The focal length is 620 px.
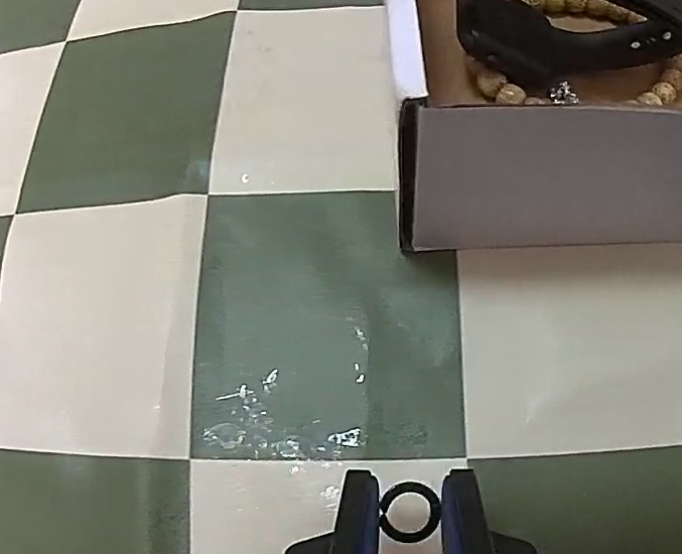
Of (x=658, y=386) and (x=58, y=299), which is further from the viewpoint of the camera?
(x=58, y=299)

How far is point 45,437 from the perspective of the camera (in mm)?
170

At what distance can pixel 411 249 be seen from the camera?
0.585 feet

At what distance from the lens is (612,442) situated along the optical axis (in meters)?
0.16

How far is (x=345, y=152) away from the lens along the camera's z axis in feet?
0.64

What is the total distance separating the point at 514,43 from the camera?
0.592 feet

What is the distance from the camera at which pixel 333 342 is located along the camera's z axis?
0.569 feet

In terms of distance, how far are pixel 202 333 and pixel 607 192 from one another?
0.390ft

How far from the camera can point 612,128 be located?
11.9 centimetres

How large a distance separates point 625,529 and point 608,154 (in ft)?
0.33

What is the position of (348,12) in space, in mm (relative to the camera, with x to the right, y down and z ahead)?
(1, -99, 218)

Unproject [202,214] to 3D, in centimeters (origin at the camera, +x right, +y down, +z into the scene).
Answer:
(-4.4, -2.0, 19.2)

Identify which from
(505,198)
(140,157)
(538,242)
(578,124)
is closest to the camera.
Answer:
(578,124)

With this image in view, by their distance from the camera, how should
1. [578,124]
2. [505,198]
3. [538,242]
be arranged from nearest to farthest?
[578,124], [505,198], [538,242]

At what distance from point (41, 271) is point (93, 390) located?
47 millimetres

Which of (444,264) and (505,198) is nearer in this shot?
(505,198)

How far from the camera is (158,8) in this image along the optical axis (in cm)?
22.9

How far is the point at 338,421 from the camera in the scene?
0.17 meters

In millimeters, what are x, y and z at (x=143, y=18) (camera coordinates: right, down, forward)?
(-82, -105, 227)

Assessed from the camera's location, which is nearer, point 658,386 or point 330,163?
point 658,386

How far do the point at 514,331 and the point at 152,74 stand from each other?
0.16 meters

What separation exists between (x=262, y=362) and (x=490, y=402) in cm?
6.5

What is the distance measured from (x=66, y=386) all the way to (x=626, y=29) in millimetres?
221
